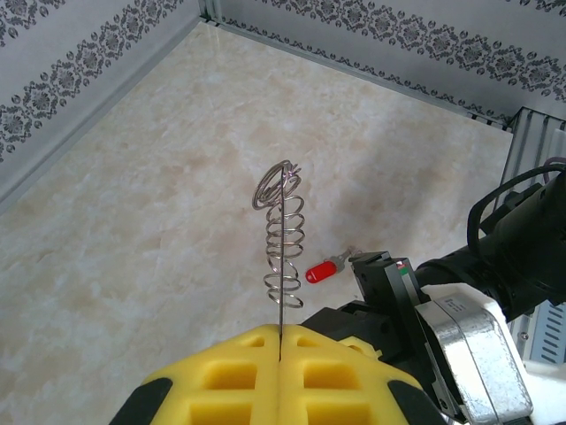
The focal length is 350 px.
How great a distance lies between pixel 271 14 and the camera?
793 mm

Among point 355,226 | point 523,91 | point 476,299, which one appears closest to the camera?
point 476,299

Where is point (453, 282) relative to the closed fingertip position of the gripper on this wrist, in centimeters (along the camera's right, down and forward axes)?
(11.1, 0.8, 12.6)

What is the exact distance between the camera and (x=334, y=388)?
73 millimetres

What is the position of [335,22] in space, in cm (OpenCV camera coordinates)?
(12.4, -40.7, 73.0)

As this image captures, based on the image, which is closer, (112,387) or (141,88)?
(112,387)

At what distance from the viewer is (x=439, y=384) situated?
15.9 centimetres

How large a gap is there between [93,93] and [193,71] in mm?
200

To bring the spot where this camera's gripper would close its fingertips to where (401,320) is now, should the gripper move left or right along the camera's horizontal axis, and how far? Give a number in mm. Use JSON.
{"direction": "right", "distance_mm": 67}

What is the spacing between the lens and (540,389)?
0.129 m

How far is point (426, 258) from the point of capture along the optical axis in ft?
1.732

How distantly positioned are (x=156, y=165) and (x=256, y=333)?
0.575 m

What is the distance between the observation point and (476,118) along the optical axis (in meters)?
0.699

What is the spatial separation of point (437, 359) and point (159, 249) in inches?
18.00

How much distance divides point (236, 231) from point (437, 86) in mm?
531

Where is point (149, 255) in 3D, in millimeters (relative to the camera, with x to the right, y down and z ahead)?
(-195, 61, 529)

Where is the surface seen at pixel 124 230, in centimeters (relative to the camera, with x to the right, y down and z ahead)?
(-24.2, 2.4, 54.8)

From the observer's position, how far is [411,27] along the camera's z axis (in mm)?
662

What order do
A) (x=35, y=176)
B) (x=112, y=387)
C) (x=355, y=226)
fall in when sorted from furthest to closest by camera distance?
(x=35, y=176) > (x=355, y=226) > (x=112, y=387)

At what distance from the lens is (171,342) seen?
0.469 metres

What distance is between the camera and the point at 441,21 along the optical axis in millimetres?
628

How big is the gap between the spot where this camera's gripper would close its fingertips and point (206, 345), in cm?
41.1

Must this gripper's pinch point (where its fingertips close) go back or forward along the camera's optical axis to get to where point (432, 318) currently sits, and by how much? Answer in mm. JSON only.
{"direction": "forward", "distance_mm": 61}

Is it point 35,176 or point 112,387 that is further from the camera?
point 35,176

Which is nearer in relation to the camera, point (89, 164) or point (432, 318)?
point (432, 318)

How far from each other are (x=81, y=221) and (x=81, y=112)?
237 millimetres

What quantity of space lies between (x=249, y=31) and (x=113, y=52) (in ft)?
1.097
